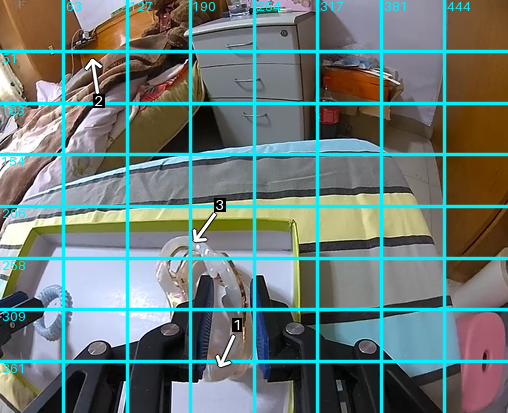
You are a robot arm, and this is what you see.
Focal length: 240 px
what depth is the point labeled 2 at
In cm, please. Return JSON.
{"result_cm": 135.9}

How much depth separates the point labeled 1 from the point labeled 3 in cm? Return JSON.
{"result_cm": 4.4}

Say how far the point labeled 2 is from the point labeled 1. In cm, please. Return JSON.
{"result_cm": 222.4}

